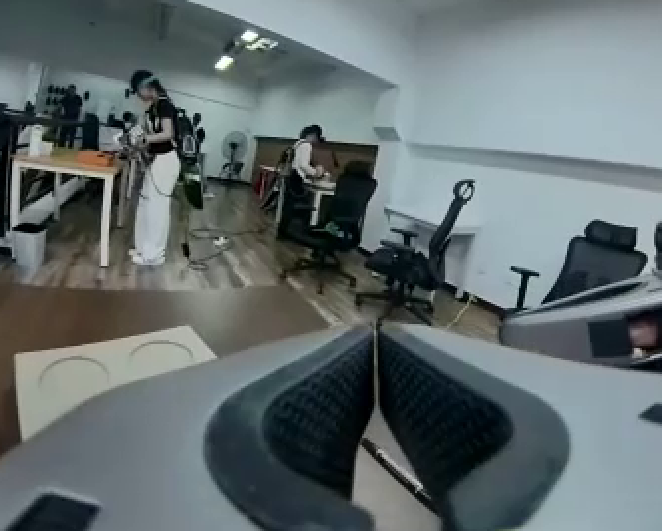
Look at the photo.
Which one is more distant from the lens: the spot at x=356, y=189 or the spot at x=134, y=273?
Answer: the spot at x=356, y=189
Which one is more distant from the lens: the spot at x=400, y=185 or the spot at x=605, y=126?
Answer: the spot at x=400, y=185
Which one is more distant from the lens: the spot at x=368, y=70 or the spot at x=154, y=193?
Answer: the spot at x=368, y=70
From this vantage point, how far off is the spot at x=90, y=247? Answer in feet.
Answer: 7.1 feet
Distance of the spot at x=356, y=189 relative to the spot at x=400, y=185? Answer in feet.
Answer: 2.8 feet
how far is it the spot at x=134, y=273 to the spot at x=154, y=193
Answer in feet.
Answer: 1.9 feet
